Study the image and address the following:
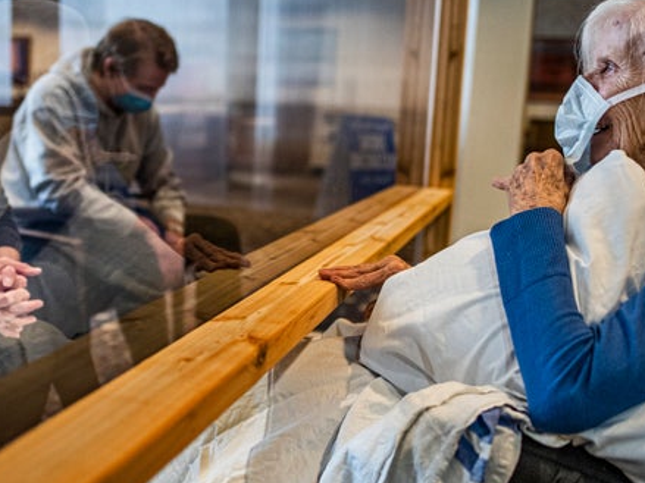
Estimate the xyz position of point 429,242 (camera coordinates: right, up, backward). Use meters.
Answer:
(0.32, 0.00, -2.25)

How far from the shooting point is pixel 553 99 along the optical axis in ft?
6.75

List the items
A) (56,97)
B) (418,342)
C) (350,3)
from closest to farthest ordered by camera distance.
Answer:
(418,342), (56,97), (350,3)

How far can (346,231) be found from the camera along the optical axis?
176cm

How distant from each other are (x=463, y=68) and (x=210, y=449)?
1960mm

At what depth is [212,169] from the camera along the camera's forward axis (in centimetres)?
490

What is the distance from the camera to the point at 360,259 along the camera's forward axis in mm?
1384

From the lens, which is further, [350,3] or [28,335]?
[350,3]

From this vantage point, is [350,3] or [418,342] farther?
[350,3]

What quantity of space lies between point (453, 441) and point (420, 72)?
84.7 inches

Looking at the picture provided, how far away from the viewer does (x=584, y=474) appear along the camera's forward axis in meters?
0.91

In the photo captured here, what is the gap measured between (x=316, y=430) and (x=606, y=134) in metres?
0.61

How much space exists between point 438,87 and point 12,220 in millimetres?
1586

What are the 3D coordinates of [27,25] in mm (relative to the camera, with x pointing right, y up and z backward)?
(-1039, 760, -2562)

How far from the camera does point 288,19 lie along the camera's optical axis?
15.7 ft

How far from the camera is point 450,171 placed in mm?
2747

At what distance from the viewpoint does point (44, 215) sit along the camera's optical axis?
209 centimetres

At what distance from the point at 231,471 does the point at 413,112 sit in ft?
6.92

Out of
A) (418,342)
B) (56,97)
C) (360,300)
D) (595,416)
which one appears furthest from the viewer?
(56,97)

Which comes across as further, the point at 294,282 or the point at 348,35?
the point at 348,35

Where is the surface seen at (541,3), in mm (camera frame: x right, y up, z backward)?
(635, 693, -2214)

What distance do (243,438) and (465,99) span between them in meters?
1.88

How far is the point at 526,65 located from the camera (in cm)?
235
